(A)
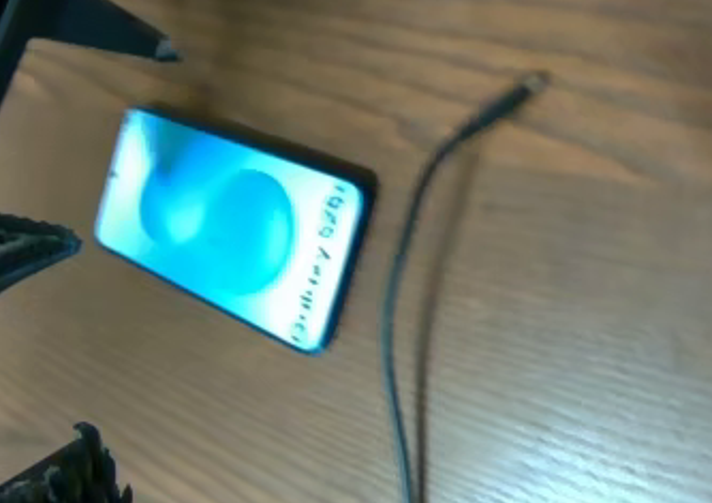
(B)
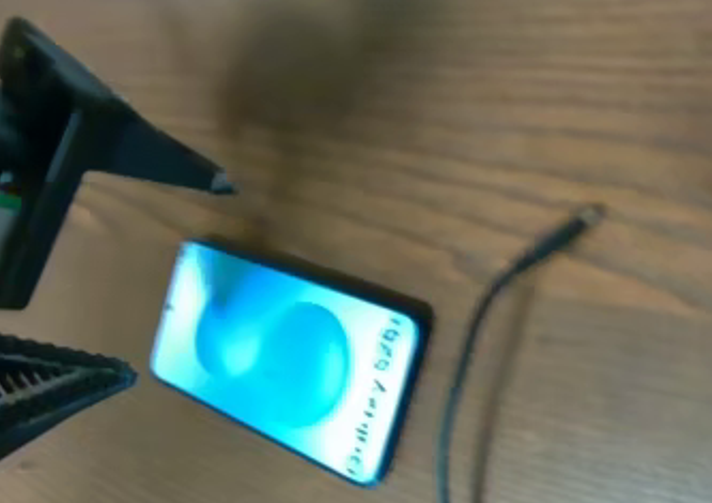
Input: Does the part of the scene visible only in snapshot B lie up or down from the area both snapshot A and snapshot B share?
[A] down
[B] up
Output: B
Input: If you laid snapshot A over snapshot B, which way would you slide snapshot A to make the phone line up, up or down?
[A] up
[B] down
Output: B
